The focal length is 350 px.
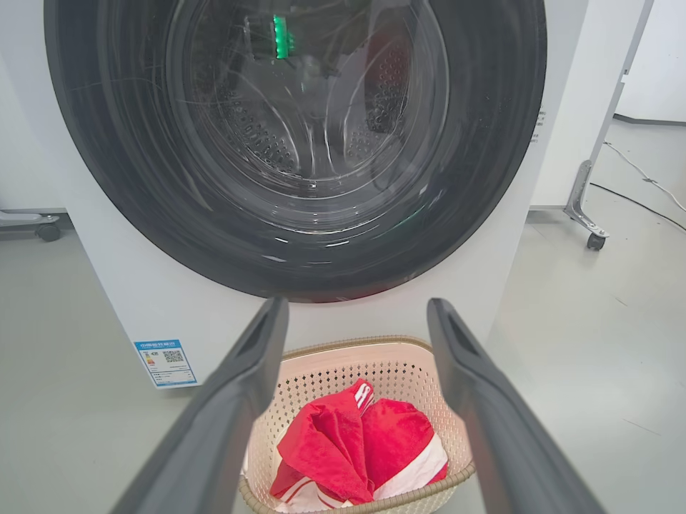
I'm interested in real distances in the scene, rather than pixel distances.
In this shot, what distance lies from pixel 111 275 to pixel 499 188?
490 mm

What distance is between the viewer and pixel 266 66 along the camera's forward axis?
0.38m

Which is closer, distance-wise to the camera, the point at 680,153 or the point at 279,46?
the point at 279,46

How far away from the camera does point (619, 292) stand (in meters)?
0.83

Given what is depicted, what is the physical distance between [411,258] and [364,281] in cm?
6.6

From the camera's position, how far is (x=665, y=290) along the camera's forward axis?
0.84 m

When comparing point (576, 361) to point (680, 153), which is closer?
point (576, 361)

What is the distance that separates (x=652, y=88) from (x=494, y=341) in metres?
3.07

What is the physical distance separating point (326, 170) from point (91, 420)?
53.6 centimetres

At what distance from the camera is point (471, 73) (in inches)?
13.37

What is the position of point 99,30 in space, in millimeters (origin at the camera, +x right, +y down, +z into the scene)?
(-209, -195, 296)

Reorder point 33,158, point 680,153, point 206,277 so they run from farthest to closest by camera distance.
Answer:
point 680,153, point 33,158, point 206,277

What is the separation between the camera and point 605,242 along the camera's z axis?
3.415 feet

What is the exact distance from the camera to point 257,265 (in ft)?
1.41

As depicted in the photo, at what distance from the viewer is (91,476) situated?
0.49 metres

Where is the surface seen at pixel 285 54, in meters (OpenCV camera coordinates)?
(-0.061, -0.217, 0.371)

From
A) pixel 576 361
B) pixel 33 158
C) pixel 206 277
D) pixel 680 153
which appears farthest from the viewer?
pixel 680 153

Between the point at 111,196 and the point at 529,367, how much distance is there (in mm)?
709

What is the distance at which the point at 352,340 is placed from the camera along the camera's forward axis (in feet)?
1.67

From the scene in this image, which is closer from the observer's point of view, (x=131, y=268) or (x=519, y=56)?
(x=519, y=56)

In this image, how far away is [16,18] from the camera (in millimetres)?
303

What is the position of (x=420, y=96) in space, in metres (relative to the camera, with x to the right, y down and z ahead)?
(0.089, -0.183, 0.390)

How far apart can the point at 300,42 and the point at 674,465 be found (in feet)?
2.56
